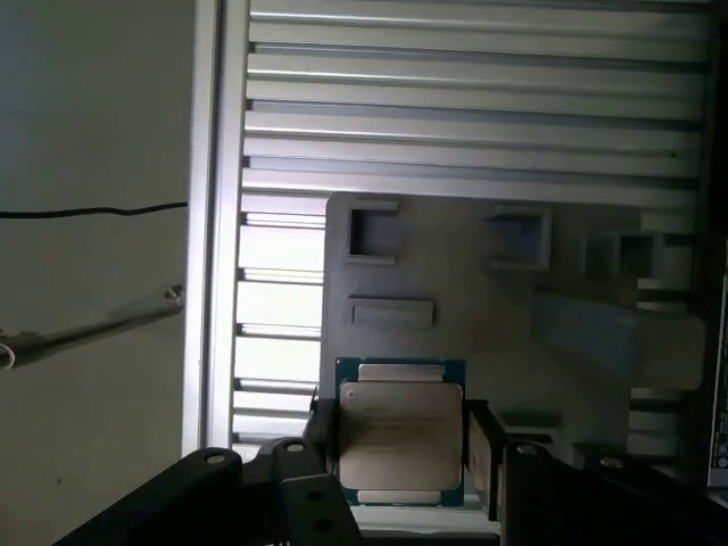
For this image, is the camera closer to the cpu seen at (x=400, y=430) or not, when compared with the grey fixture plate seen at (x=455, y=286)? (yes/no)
Yes.
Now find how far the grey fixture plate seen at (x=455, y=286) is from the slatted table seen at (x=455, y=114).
0.12 m.
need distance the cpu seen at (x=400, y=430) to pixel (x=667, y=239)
0.27 m.
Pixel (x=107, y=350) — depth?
1.16 m.
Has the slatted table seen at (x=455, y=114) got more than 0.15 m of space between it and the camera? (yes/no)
Yes.
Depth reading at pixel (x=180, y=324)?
1.16 m.
